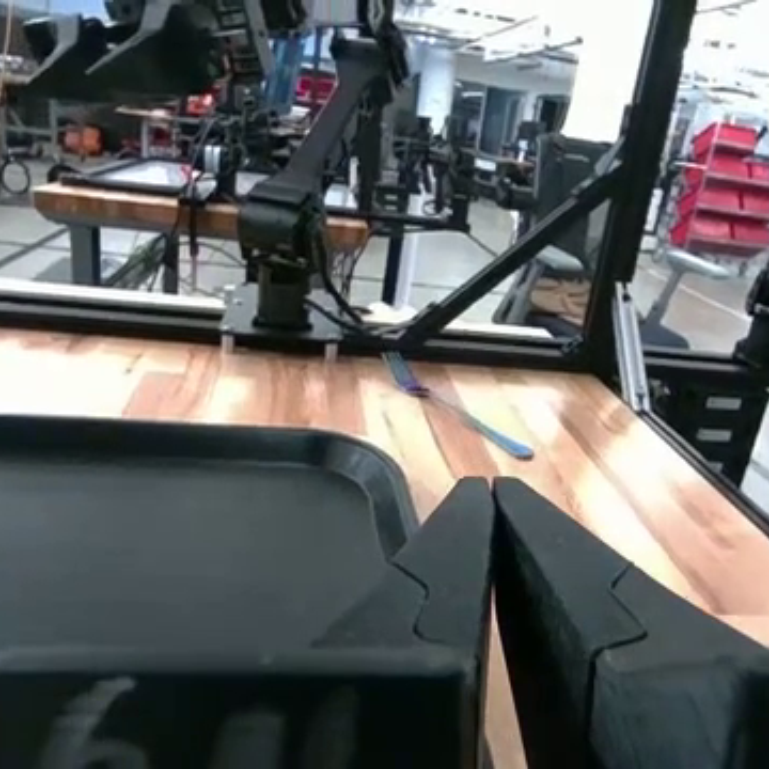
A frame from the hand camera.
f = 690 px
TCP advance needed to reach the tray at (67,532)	24.7 centimeters.
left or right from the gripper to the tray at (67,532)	Left.
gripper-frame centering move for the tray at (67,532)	Left: 22.2 centimeters, then down: 15.7 centimeters.
